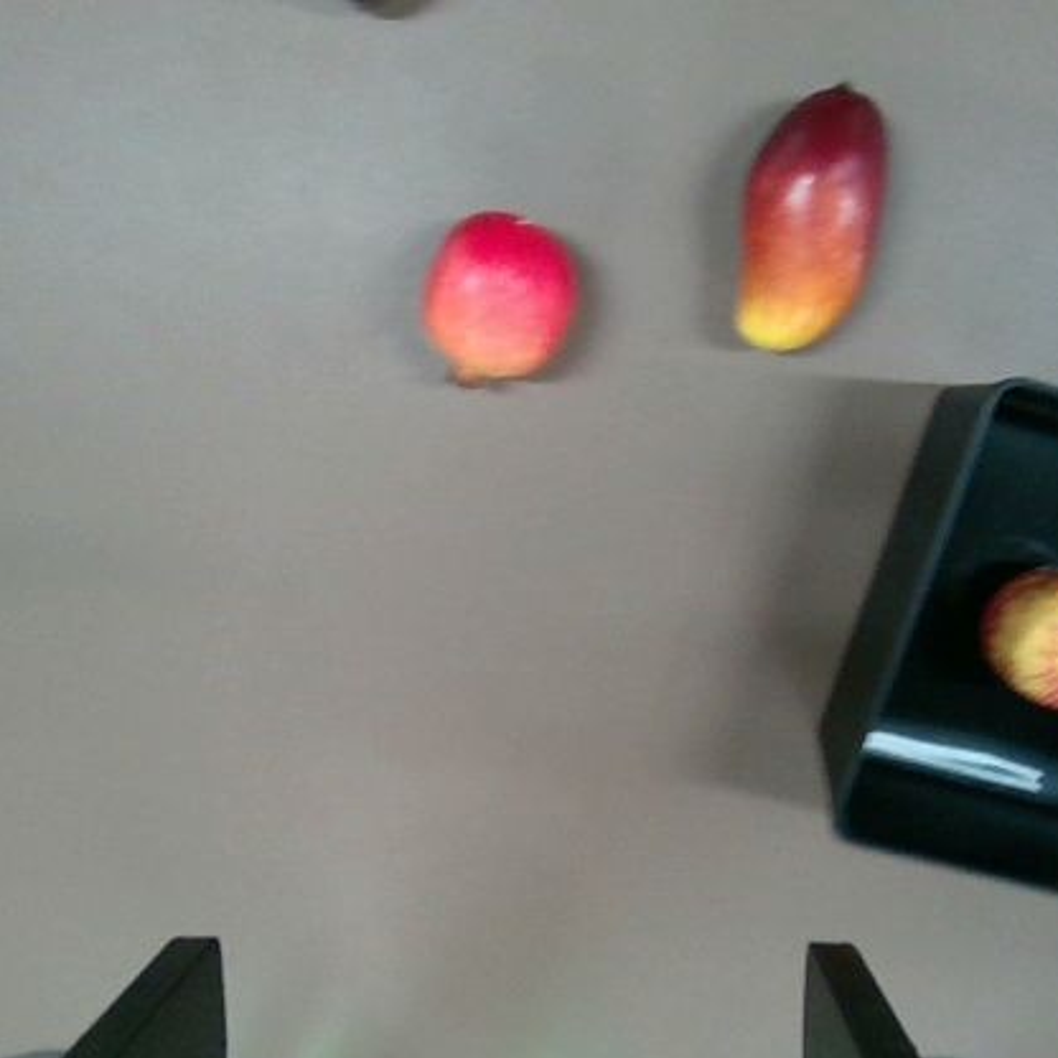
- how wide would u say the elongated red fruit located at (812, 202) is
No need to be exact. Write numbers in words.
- Seven centimetres
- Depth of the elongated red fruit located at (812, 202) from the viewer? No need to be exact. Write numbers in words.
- Forty-six centimetres
